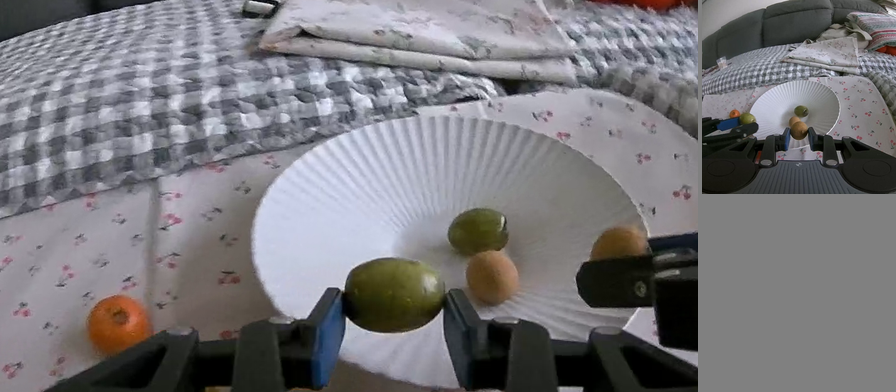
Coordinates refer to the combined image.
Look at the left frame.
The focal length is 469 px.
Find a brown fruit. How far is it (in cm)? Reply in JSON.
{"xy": [492, 275], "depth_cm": 23.7}
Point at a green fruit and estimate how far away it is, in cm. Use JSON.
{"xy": [477, 229], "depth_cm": 26.4}
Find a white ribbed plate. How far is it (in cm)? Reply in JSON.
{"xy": [375, 176], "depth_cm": 30.8}
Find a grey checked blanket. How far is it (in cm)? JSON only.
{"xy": [151, 94], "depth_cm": 36.4}
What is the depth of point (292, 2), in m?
0.513
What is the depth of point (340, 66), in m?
0.412
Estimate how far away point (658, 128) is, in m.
0.352
